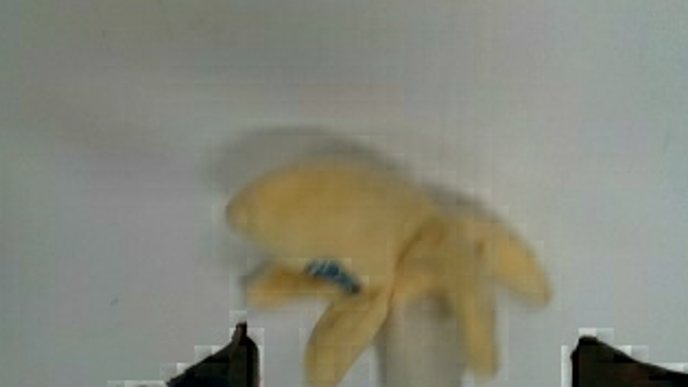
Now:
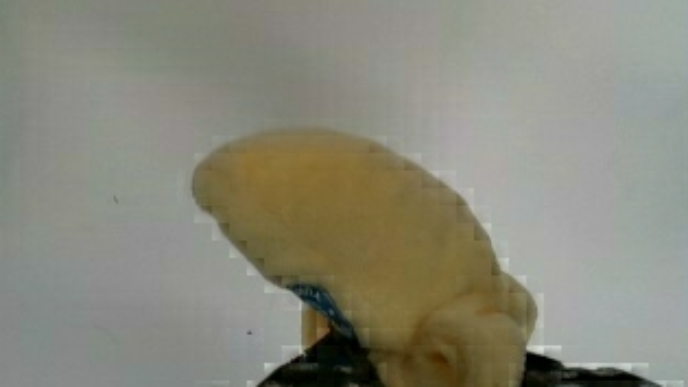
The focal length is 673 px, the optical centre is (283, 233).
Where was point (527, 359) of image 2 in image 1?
on the gripper
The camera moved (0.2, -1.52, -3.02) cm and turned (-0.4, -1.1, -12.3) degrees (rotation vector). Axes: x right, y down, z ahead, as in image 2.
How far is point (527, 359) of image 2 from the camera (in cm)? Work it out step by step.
In image 1: it moves with the camera, so can't triangulate
Depth by eye ≈ 14.7 cm
